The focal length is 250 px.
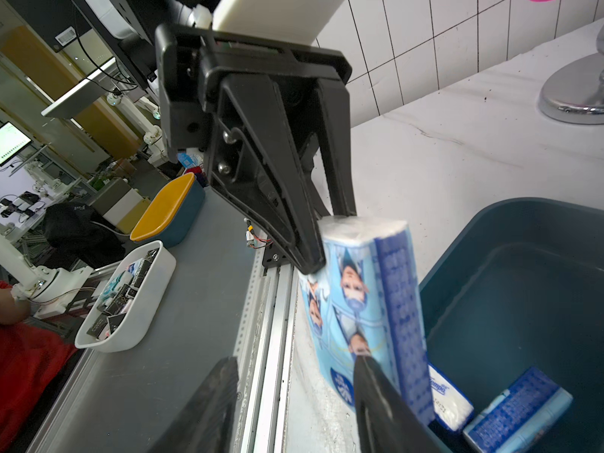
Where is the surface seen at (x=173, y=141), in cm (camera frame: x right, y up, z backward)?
(-6.1, 3.7, -11.8)

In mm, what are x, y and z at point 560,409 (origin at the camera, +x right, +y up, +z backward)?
(183, -121, -185)

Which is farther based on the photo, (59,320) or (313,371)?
(59,320)

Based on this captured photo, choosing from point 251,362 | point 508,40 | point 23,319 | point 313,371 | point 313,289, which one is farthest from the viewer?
point 23,319

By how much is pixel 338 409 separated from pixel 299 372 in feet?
0.219

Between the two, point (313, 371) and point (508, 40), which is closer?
point (313, 371)

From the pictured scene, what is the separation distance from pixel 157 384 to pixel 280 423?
26.5cm

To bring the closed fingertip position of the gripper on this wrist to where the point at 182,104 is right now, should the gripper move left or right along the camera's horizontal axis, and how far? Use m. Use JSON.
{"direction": "left", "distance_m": 0.049}

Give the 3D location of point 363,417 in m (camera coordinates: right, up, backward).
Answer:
(0.020, -0.059, -0.085)

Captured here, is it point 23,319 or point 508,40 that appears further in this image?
point 23,319

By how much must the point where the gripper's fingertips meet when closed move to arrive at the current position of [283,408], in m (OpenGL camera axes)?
(-0.022, -0.166, -0.228)

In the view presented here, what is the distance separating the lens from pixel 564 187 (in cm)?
33.5

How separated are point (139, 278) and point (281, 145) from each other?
627 millimetres

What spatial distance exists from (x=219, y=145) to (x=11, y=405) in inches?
39.00

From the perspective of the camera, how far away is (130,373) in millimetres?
494

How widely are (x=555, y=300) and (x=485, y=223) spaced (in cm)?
9.3

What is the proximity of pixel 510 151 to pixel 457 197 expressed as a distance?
10.9 centimetres

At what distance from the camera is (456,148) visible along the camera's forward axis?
46.1 cm

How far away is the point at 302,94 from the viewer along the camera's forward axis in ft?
0.409

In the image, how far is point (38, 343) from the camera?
2.480 ft

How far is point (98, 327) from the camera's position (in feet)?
1.881

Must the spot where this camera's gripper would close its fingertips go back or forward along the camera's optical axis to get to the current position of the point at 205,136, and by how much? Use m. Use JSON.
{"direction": "forward", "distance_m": 0.029}

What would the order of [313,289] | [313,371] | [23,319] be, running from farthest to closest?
[23,319] → [313,371] → [313,289]

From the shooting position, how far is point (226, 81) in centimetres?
9.6

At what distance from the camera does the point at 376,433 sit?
7.4cm

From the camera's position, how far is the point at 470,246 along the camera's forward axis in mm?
292

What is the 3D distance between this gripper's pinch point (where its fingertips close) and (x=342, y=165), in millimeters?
81
